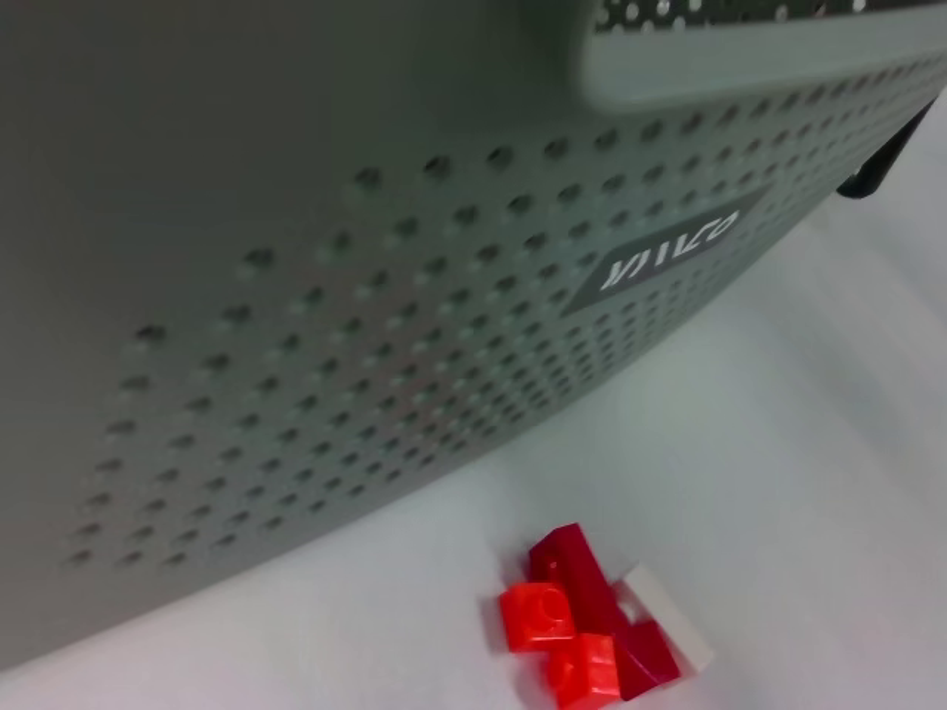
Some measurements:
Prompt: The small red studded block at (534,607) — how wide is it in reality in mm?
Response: 17

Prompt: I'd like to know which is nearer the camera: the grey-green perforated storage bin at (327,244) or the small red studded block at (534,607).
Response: grey-green perforated storage bin

